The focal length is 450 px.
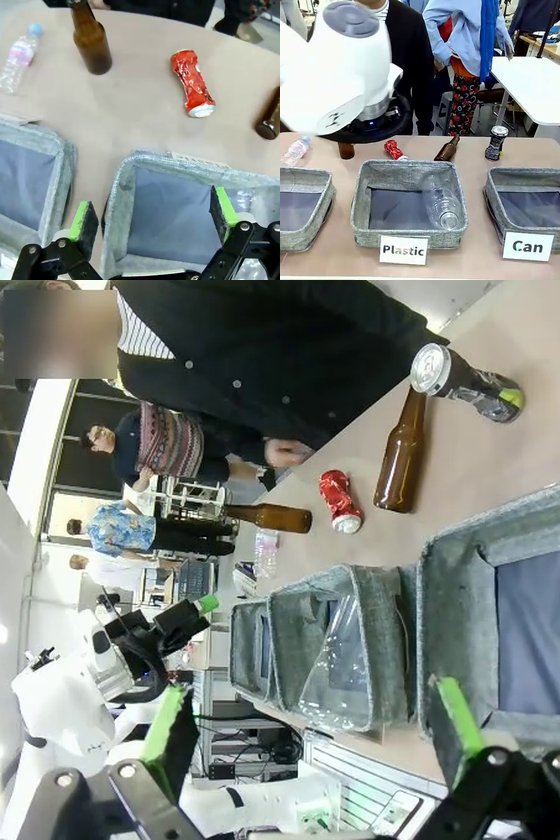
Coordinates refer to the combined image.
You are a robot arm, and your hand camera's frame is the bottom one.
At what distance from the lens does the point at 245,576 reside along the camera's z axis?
3.359m

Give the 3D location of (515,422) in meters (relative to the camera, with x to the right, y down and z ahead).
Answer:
(0.267, -0.159, 0.442)

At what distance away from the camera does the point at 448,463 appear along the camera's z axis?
0.554 meters

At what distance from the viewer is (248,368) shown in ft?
2.511

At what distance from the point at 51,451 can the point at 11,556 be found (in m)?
1.623

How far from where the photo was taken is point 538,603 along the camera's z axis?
0.394m

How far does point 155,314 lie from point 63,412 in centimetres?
547.9

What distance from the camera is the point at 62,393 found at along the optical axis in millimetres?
5204

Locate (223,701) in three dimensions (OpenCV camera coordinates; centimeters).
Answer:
(-37.9, 92.2, 281.8)

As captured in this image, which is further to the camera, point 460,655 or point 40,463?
point 40,463

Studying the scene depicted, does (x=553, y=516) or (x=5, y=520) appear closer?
(x=553, y=516)

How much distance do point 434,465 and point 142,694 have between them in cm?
52.6

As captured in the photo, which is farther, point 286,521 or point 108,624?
point 286,521

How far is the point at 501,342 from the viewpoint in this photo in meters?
0.462

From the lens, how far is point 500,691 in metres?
0.422

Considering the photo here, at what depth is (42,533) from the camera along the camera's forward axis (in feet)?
16.806

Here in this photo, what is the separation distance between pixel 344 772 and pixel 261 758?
5.490 ft
